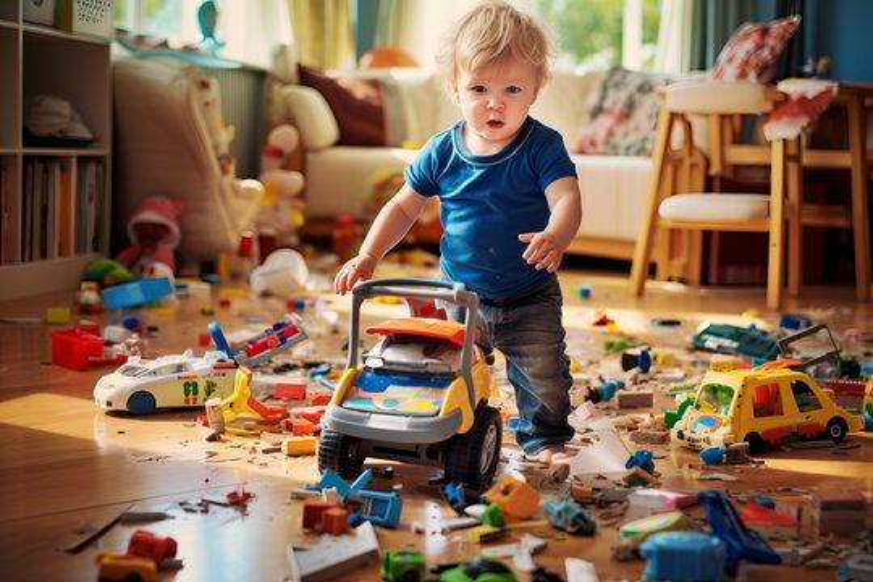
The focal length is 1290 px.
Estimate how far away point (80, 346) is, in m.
3.22
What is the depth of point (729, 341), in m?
3.67
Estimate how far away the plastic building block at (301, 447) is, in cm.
240.2
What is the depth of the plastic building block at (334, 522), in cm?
189.9
